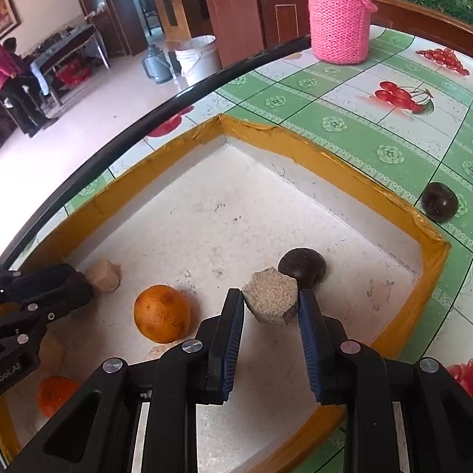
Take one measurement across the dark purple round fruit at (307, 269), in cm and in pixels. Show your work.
Real size ≈ 2.4 cm
Edges: (288, 251), (320, 282)
Apparent size = √((320 - 288)² + (282 - 251)²) = 45 px
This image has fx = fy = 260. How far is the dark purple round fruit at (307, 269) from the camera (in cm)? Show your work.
Depth = focal length · real size / apparent size = 260 · 2.4 / 45 = 13.9 cm
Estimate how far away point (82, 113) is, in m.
1.928
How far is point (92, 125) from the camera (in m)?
1.737
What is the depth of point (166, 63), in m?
1.810
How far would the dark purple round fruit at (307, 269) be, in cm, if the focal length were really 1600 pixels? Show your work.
Depth = focal length · real size / apparent size = 1600 · 2.4 / 45 = 85.3 cm
